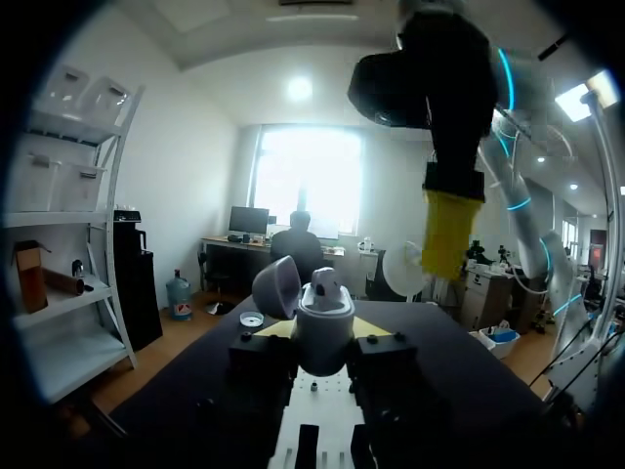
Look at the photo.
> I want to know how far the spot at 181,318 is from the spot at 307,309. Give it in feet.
about 6.8 feet
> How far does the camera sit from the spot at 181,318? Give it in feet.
about 5.0 feet
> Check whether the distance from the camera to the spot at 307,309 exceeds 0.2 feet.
yes
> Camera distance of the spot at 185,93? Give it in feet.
about 4.7 feet
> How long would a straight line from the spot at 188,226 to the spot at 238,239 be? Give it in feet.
about 2.1 feet
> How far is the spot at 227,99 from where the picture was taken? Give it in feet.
about 6.6 feet
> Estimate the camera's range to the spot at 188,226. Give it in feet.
about 6.7 feet
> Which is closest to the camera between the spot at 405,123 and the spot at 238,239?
the spot at 405,123
